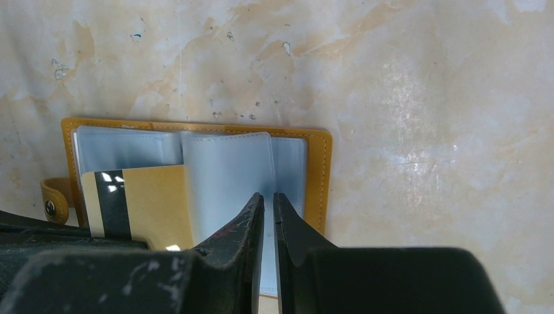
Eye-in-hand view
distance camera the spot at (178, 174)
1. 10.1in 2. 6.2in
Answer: 2
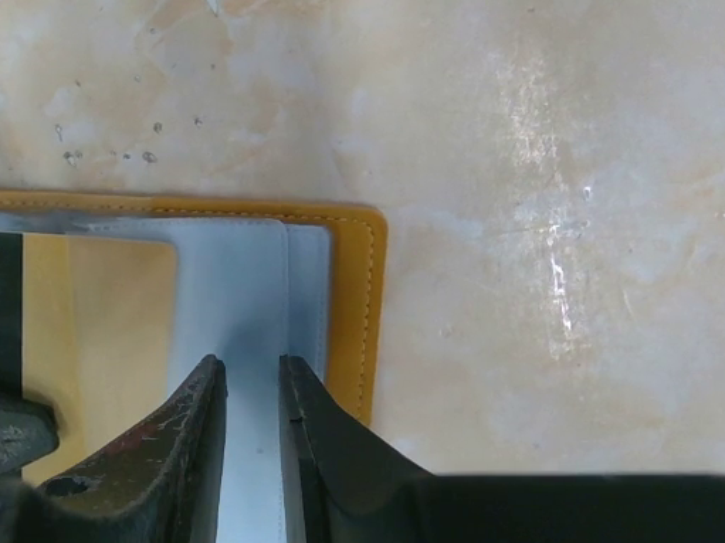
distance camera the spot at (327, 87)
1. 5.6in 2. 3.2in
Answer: 1
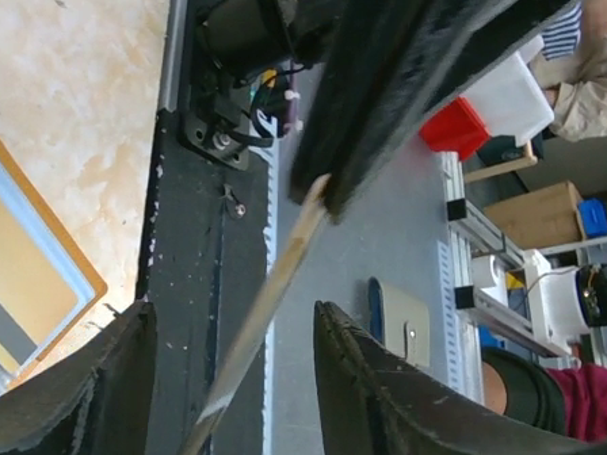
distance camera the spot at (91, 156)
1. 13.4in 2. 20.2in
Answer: 1
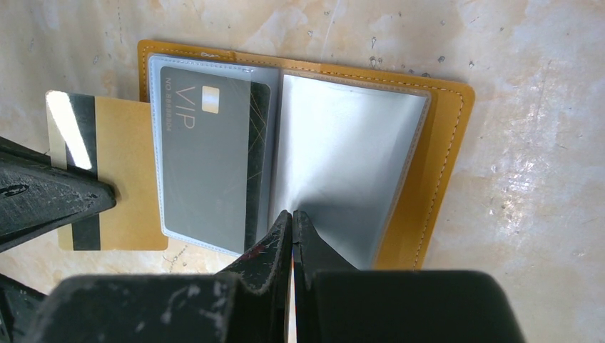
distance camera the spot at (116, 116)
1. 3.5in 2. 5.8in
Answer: 2
